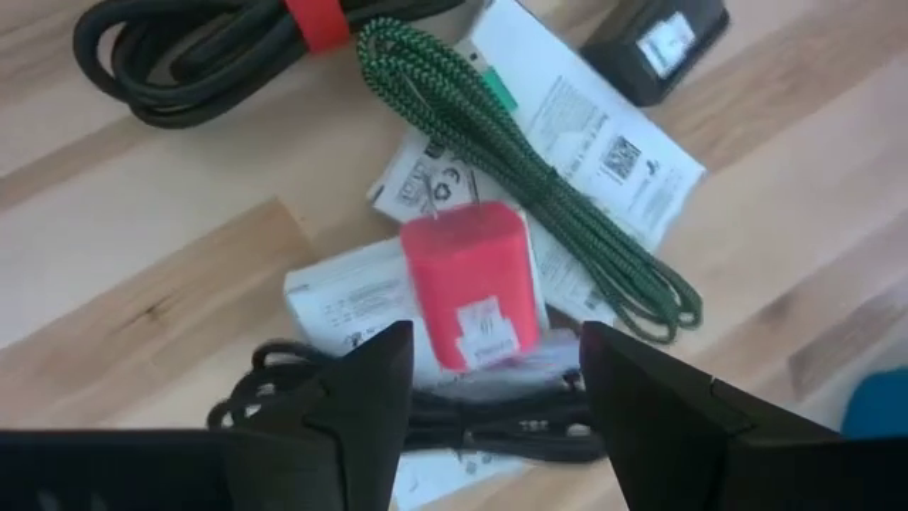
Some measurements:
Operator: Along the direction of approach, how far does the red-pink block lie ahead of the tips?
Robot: 1.6 cm
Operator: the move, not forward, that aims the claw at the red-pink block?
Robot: 0.7 cm left, 0.6 cm up
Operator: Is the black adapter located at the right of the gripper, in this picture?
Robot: yep
